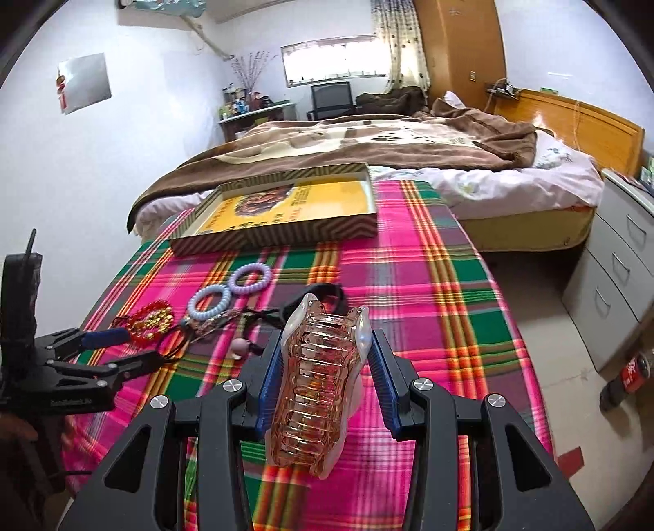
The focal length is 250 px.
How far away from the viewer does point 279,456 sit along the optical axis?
0.278ft

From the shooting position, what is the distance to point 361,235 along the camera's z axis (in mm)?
313

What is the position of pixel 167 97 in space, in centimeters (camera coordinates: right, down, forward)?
(-127.8, -143.3, 135.2)

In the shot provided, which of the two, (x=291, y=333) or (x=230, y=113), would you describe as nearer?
(x=291, y=333)

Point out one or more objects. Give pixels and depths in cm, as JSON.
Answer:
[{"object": "brown blanket-covered bed", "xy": [368, 143], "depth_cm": 89.9}, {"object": "yellow printed floor", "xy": [286, 204], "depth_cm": 42.2}]

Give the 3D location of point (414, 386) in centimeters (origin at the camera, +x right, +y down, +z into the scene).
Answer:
(2.9, 3.7, 7.3)

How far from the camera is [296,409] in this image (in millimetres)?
92

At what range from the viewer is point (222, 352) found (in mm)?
211

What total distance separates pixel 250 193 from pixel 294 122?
61.28 inches

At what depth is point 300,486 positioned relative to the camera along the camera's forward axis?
0.382ft

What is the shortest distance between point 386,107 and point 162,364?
249.5cm

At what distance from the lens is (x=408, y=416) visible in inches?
2.59

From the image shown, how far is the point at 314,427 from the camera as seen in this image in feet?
0.289

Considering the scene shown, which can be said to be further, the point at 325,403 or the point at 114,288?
the point at 114,288

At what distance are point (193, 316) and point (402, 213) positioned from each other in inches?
12.25

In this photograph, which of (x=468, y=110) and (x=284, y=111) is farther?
(x=284, y=111)

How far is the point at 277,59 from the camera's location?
200.8 centimetres

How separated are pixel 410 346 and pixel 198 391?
0.184 m
